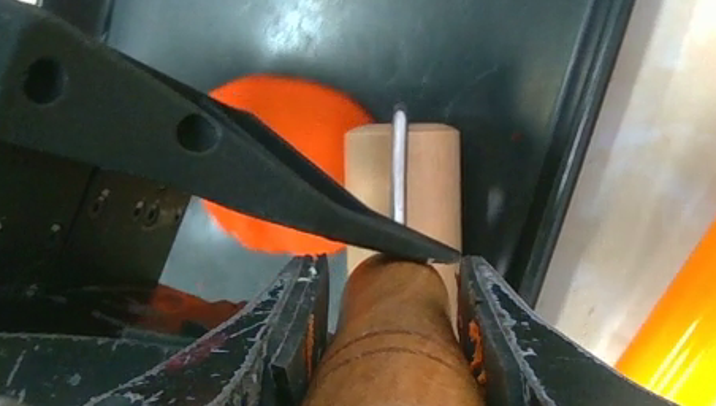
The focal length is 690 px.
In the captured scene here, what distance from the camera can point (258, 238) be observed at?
290mm

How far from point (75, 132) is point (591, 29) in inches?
6.87

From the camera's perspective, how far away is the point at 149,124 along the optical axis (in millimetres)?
131

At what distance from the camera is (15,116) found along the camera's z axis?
4.39 inches

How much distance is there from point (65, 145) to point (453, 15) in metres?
0.17

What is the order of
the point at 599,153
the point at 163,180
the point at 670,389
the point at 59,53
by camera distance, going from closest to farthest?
1. the point at 59,53
2. the point at 163,180
3. the point at 670,389
4. the point at 599,153

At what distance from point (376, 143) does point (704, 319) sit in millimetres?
112

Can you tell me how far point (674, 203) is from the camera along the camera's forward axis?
0.739ft

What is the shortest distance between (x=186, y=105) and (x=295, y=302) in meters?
0.04

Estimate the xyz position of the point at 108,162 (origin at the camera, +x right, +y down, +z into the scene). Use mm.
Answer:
(-45, -7, 127)

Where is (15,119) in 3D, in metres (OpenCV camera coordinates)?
(-0.054, -0.013, 0.112)

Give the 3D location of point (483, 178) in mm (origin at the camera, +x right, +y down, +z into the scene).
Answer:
(47, -9, 253)

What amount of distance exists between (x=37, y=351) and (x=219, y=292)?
7.06 inches

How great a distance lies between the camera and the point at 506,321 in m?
0.10

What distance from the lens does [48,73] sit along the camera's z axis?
11.6cm

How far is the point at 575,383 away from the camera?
79 mm

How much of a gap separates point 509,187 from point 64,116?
0.17 meters

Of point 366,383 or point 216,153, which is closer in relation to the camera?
point 366,383

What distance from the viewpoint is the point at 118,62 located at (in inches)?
4.80

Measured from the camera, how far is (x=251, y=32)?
11.39 inches

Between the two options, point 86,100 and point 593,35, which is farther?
point 593,35

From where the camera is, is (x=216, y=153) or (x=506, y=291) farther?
(x=216, y=153)

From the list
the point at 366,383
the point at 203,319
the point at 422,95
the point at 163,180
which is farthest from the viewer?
the point at 422,95
